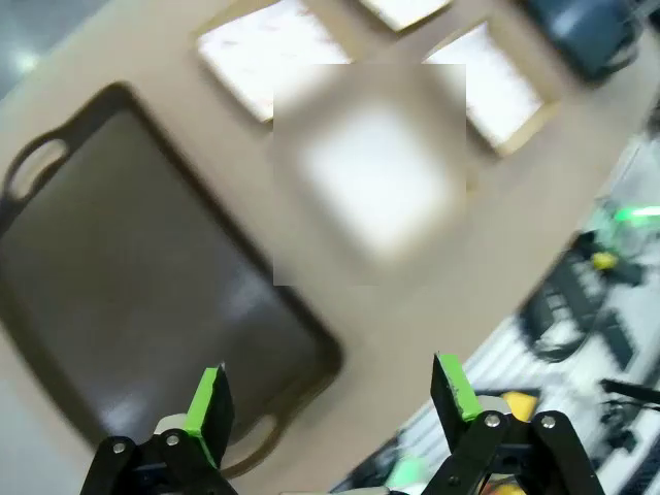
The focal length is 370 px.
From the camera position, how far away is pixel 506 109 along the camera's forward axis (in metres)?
0.402

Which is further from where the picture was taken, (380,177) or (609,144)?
(609,144)

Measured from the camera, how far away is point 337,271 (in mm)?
372

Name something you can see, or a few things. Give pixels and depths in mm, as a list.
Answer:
- brown tray [133, 268]: 343 mm

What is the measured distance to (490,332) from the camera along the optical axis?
392 millimetres

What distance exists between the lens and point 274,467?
353 millimetres

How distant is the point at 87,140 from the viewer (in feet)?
1.127

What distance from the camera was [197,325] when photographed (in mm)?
348

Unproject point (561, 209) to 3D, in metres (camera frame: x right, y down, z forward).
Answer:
(0.296, -0.054, 0.410)

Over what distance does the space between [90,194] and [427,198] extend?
36.5cm

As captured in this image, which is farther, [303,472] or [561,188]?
[561,188]

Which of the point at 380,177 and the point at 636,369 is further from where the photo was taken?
the point at 636,369

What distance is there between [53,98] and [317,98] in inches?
12.98

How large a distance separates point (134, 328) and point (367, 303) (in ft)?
0.791

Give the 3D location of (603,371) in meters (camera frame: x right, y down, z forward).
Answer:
(0.556, 0.243, 0.583)

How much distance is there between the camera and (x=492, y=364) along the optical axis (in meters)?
0.546

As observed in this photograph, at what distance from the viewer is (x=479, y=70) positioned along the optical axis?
39.8 centimetres

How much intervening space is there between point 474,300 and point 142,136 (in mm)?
402
